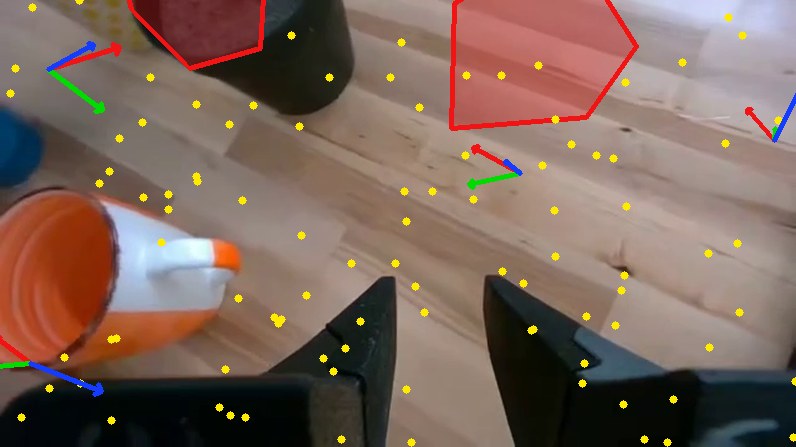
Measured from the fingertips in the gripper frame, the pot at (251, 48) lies 9.0 centimeters left, 6.8 centimeters up and 13.0 centimeters forward.
